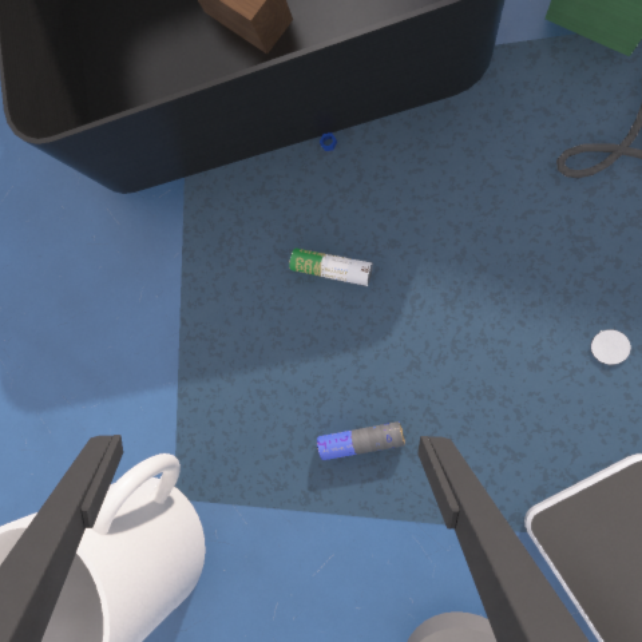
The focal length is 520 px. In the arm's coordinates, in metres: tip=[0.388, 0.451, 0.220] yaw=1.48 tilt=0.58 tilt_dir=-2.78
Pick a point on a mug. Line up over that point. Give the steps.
Mug: pixel (118, 557)
Spot straight below the gripper: (358, 398)
Gap right in the picture ≈ -0.109 m
Gap up in the picture ≈ -0.074 m
Picture right, in the arm's axes = (cos(yaw), sin(yaw)) = (cos(1.48), sin(1.48)) = (0.091, 0.996)
Picture up, in the arm's axes = (-sin(yaw), cos(yaw)) = (-0.996, 0.091)
Move = gap right · picture right + gap up · picture up = -0.109 · (0.091, 0.996) + (-0.074) · (-0.996, 0.091) = (0.064, -0.115) m
Target = tip + move = (0.388, 0.451) + (0.064, -0.115) = (0.452, 0.336) m
Length of the move = √(0.064² + (-0.115)²) = 0.132 m
Lined up before the move (within 0.02 m)? 0.132 ≥ 0.02, so no
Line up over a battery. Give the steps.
Battery: pixel (360, 440)
Spot straight below the gripper: (358, 398)
Gap right in the picture ≈ 0.002 m
Gap up in the picture ≈ -0.023 m
Picture right, in the arm's axes = (cos(yaw), sin(yaw)) = (cos(1.48), sin(1.48)) = (0.091, 0.996)
Picture up, in the arm's axes = (-sin(yaw), cos(yaw)) = (-0.996, 0.091)
Move = gap right · picture right + gap up · picture up = 0.002 · (0.091, 0.996) + (-0.023) · (-0.996, 0.091) = (0.023, 0.000) m
Target = tip + move = (0.388, 0.451) + (0.023, 0.000) = (0.411, 0.451) m
Length of the move = √(0.023² + 0.000²) = 0.023 m
Lined up before the move (within 0.02 m)? 0.023 ≥ 0.02, so no
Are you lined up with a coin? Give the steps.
Coin: pixel (610, 347)
Spot straight below the gripper: (358, 398)
Gap right in the picture ≈ 0.137 m
Gap up in the picture ≈ 0.031 m
Picture right, in the arm's axes = (cos(yaw), sin(yaw)) = (cos(1.48), sin(1.48)) = (0.091, 0.996)
Picture up, in the arm's axes = (-sin(yaw), cos(yaw)) = (-0.996, 0.091)
Move = gap right · picture right + gap up · picture up = 0.137 · (0.091, 0.996) + 0.031 · (-0.996, 0.091) = (-0.018, 0.139) m
Target = tip + move = (0.388, 0.451) + (-0.018, 0.139) = (0.370, 0.590) m
Length of the move = √((-0.018)² + 0.139²) = 0.140 m
Lined up (within 0.02 m)? 0.140 ≥ 0.02, so no
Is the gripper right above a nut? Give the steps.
Nut: pixel (328, 137)
Spot straight below the gripper: (358, 398)
Gap right in the picture ≈ -0.017 m
Gap up in the picture ≈ 0.168 m
Picture right, in the arm's axes = (cos(yaw), sin(yaw)) = (cos(1.48), sin(1.48)) = (0.091, 0.996)
Picture up, in the arm's axes = (-sin(yaw), cos(yaw)) = (-0.996, 0.091)
Move = gap right · picture right + gap up · picture up = -0.017 · (0.091, 0.996) + 0.168 · (-0.996, 0.091) = (-0.169, -0.002) m
Target = tip + move = (0.388, 0.451) + (-0.169, -0.002) = (0.219, 0.449) m
Length of the move = √((-0.169)² + (-0.002)²) = 0.169 m
Lined up (within 0.02 m)? 0.169 ≥ 0.02, so no
